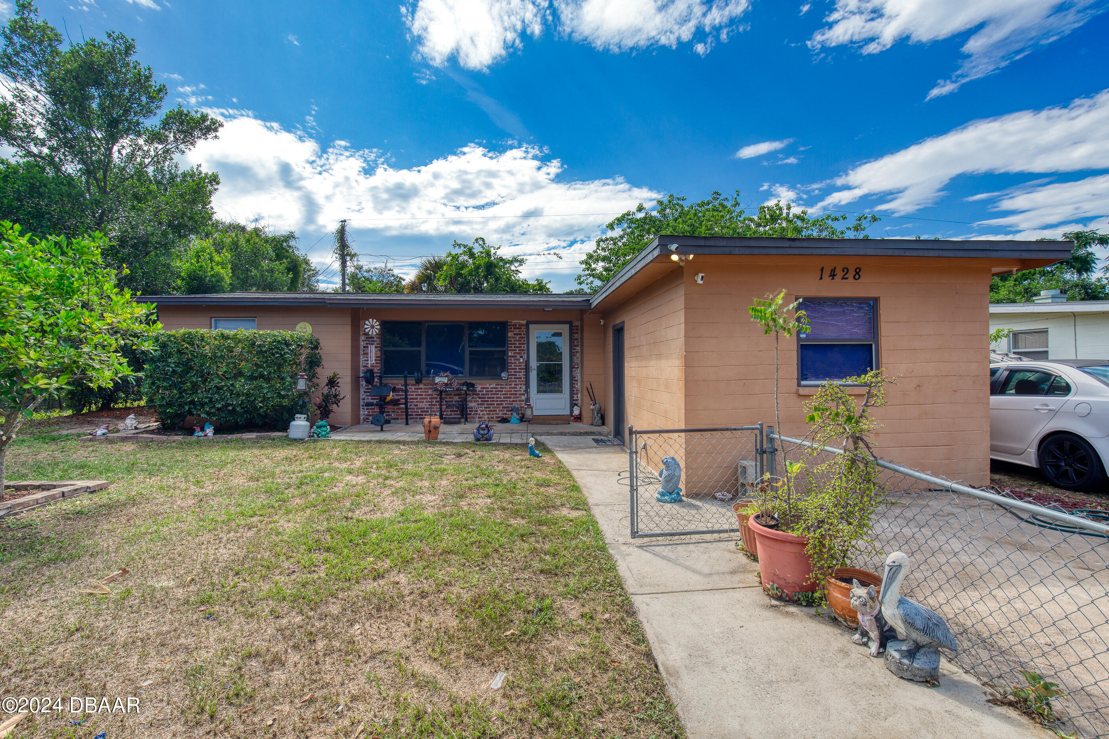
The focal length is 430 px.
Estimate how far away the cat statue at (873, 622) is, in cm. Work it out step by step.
Endpoints: (853, 579), (883, 647)
Real span ≈ 36.2 cm
Span in the image = √((883 − 853)² + (647 − 579)²) = 74 px
Depth = focal length × real span ÷ span in the image = 430 × 36.2 ÷ 74 = 210.4 cm
